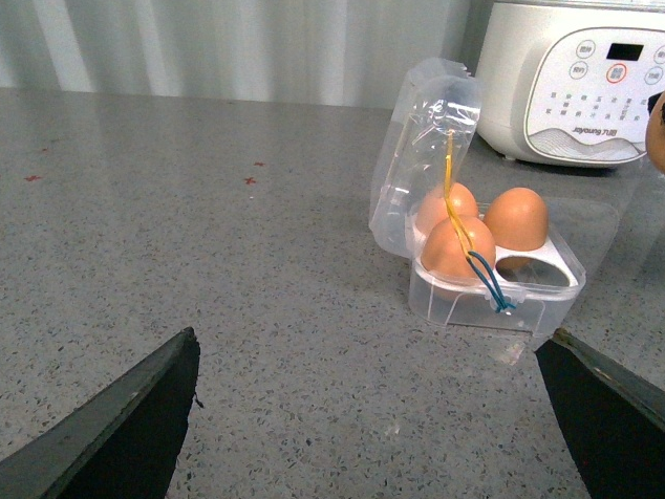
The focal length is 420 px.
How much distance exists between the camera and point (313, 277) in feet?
0.94

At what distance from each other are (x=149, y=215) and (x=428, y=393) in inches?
10.48

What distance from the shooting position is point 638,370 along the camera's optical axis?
229 mm

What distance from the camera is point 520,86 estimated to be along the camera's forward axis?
0.45 meters

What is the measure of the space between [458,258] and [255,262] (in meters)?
0.14

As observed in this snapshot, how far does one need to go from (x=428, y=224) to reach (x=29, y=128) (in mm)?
542

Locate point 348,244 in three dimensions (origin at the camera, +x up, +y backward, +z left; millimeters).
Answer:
(3, -324, -13)

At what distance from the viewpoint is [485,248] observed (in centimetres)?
23.3

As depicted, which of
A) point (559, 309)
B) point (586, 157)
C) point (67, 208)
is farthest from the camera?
point (586, 157)

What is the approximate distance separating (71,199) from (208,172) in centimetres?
12.7

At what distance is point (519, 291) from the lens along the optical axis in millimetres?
227

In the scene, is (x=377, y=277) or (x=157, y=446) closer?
(x=157, y=446)

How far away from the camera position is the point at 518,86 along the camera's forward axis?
45.2cm

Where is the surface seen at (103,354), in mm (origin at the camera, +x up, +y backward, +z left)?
(-55, -217, 120)

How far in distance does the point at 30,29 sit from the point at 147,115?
0.881 ft

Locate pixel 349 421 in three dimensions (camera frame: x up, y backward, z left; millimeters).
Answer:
(-79, -191, -8)

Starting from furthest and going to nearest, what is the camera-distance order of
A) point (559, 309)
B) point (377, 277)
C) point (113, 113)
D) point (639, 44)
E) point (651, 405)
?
point (113, 113) → point (639, 44) → point (377, 277) → point (559, 309) → point (651, 405)

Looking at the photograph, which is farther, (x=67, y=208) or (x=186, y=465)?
(x=67, y=208)

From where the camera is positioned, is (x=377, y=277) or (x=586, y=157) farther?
(x=586, y=157)

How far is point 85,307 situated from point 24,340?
0.03 m

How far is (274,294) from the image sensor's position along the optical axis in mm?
268

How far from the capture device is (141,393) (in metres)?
0.07

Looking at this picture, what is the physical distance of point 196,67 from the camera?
0.69 meters
